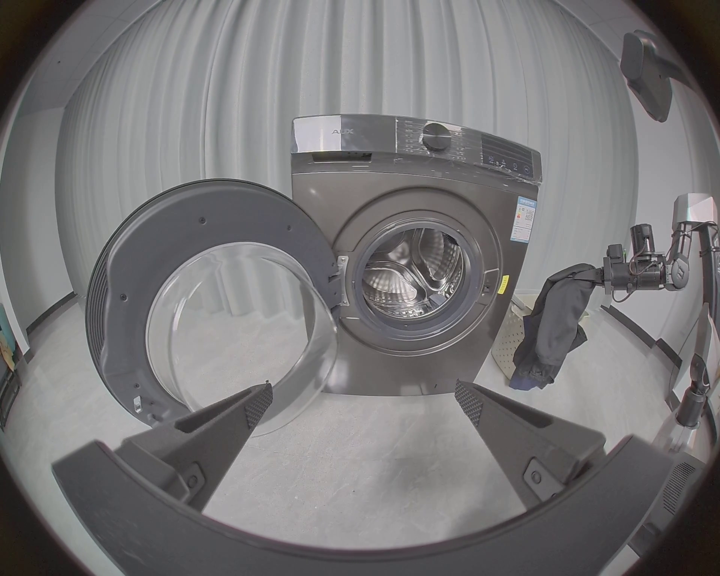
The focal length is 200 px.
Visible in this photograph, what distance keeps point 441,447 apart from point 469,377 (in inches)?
10.38

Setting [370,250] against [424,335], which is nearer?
[370,250]

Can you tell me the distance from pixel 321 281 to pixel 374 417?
0.523 m

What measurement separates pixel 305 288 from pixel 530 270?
1391mm

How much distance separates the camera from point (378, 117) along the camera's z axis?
0.309 meters

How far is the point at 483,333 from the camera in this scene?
20.66 inches

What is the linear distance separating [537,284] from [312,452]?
5.083 feet

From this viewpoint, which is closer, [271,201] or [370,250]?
[271,201]

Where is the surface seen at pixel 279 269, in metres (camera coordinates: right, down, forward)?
(-0.124, -0.029, 0.287)

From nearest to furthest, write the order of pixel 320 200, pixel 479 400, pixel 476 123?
pixel 479 400 → pixel 320 200 → pixel 476 123

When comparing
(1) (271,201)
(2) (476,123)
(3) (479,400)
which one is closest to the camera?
(3) (479,400)

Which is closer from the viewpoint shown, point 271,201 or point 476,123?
point 271,201

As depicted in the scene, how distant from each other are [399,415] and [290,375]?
451mm

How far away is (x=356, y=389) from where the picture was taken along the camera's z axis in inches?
25.31

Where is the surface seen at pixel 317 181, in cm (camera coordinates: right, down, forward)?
(-8.6, -21.9, 36.7)

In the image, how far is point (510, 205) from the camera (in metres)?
0.364

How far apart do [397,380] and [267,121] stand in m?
1.208

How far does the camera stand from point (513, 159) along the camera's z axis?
0.314m

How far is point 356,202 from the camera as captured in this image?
15.16 inches

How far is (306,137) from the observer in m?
0.320

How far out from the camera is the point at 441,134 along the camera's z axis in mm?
302

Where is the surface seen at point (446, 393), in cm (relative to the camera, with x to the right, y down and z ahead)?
(33.2, 40.4, 65.1)

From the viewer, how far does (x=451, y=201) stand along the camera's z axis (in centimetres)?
38.0
